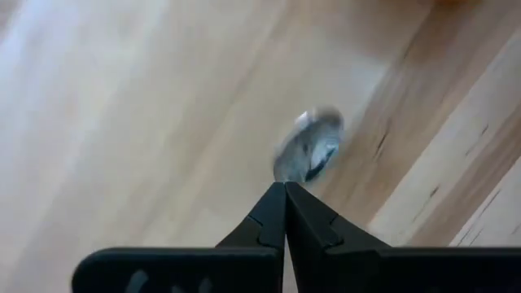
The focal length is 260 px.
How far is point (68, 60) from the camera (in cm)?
17.2
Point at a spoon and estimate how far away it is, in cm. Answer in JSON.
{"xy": [309, 148], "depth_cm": 15.9}
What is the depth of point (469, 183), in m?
0.15
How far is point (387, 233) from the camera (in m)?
0.16
